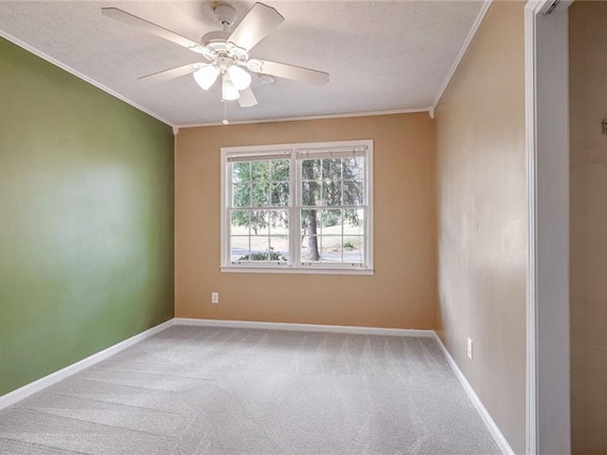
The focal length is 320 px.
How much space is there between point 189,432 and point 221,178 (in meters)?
2.85

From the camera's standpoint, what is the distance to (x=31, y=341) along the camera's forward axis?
248cm

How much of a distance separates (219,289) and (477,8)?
12.1ft

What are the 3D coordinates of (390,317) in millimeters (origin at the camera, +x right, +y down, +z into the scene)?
(998, 1031, 3667)

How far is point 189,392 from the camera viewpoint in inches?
95.5

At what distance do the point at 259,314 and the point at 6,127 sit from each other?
2858 mm

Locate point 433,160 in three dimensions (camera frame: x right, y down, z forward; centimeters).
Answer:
(144, -74, 354)

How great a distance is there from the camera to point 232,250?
4146mm

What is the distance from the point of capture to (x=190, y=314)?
13.7 ft

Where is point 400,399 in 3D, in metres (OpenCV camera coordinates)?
(0.68, 1.21, 2.25)

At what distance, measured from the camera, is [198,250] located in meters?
4.17

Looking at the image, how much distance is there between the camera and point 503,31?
169 centimetres

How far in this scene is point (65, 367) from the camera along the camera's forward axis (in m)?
2.73

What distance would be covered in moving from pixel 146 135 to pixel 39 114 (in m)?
1.24

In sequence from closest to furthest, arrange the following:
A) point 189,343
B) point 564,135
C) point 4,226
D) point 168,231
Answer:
point 564,135
point 4,226
point 189,343
point 168,231

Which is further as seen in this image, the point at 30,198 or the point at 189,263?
the point at 189,263

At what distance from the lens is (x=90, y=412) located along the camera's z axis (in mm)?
2183

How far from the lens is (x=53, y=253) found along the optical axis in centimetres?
265

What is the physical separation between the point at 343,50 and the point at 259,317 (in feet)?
9.91

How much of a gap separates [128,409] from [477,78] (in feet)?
10.5

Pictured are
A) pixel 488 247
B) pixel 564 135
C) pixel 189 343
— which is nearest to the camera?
pixel 564 135

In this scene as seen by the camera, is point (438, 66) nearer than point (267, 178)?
Yes

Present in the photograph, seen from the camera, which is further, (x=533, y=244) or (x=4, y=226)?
(x=4, y=226)
